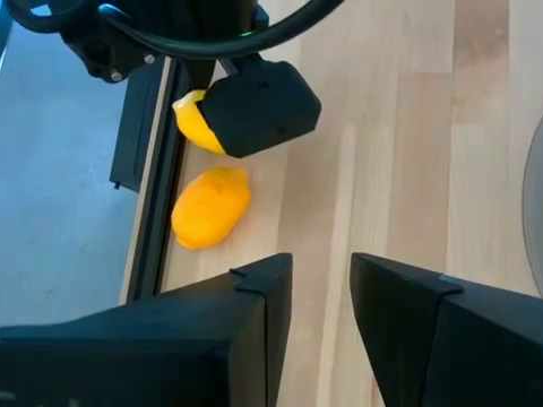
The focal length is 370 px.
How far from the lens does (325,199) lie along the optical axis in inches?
12.61

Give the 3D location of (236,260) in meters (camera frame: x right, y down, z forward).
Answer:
(-0.030, 0.050, 0.323)

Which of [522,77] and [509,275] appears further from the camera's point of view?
[522,77]

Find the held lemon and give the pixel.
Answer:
(191,119)

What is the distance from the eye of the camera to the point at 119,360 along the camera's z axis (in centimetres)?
3.6

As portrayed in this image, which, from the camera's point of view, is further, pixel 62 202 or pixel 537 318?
pixel 62 202

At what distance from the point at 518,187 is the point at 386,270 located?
27.5 centimetres

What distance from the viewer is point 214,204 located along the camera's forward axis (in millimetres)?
297

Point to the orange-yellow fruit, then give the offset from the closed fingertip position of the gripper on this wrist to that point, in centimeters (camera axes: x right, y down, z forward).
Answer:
[212, 208], offset (-6.3, -1.6, 18.8)

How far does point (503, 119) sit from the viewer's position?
305 mm

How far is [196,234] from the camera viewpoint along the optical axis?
0.976ft

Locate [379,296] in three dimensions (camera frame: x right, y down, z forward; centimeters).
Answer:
(2.5, 2.2, 8.4)

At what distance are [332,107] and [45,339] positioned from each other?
0.327 m

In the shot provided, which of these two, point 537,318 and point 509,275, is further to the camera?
point 509,275

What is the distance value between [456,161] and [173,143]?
25.2 centimetres

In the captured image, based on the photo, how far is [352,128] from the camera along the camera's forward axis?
0.329 metres

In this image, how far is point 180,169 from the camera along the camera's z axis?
1.143ft

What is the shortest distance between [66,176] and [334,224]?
1.282m

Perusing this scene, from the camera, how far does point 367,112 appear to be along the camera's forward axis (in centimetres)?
33.0
